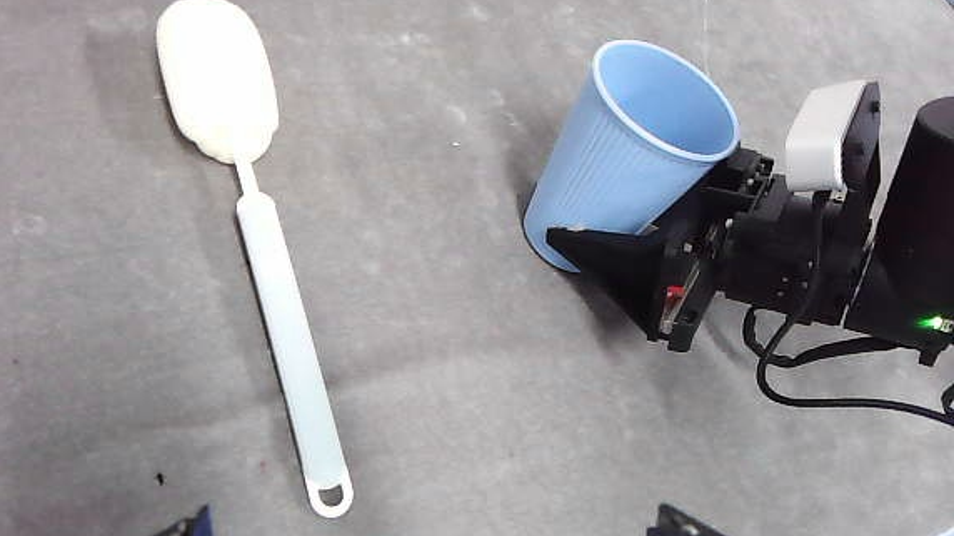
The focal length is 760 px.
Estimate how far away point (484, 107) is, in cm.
50.6
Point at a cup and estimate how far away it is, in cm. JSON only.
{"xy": [637, 136], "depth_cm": 34.6}
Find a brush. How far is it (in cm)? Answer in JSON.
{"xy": [277, 313], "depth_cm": 35.5}
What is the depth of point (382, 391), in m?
0.375
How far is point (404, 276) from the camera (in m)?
0.414
